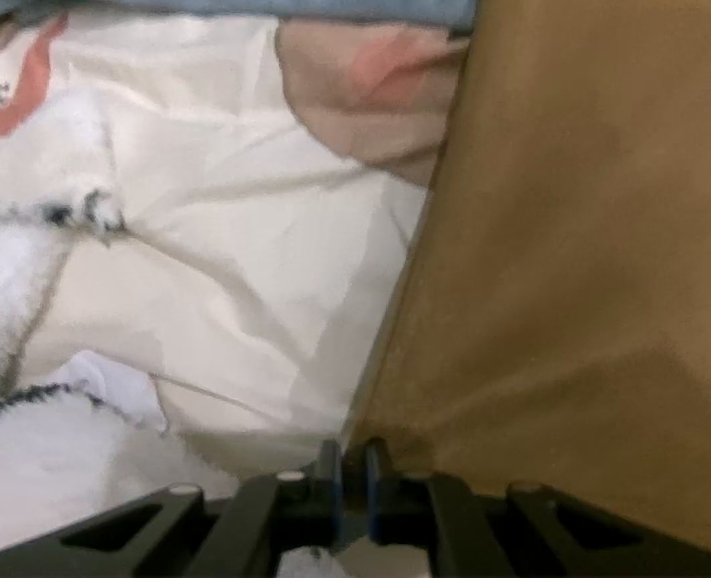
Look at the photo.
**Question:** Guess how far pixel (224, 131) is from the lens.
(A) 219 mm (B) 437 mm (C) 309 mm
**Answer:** A

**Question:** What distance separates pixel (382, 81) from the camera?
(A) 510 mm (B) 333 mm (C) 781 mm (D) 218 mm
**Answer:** D

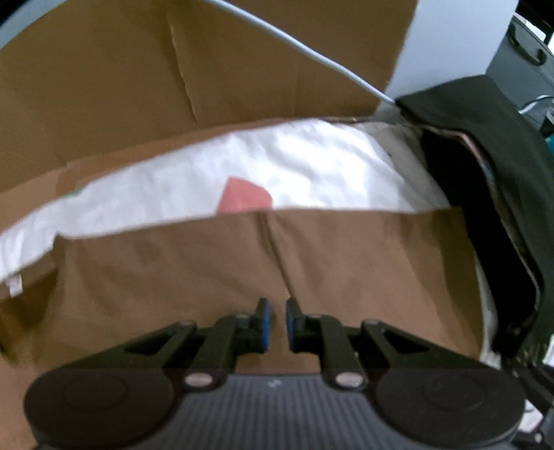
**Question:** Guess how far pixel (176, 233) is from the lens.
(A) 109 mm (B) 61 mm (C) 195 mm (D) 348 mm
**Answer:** C

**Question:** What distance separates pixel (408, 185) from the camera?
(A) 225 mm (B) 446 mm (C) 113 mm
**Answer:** A

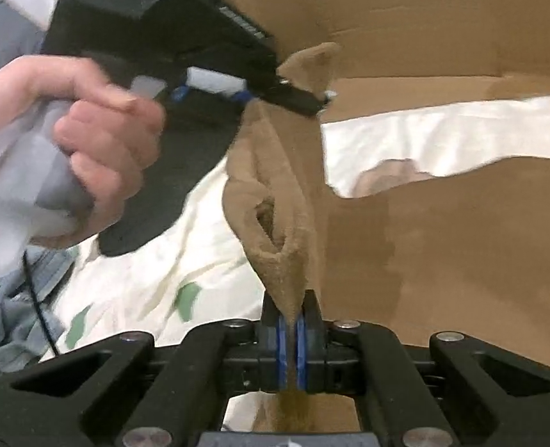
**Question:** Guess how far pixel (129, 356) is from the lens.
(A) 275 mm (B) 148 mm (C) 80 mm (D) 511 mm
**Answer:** C

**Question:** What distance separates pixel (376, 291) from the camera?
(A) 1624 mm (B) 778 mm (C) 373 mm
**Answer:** C

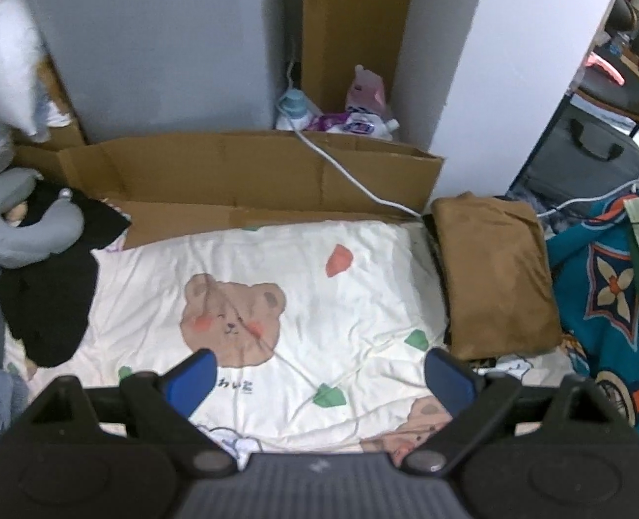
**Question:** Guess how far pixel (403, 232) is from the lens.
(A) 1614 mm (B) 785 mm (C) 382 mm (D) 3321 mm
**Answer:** B

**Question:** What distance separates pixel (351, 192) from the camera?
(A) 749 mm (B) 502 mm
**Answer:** A

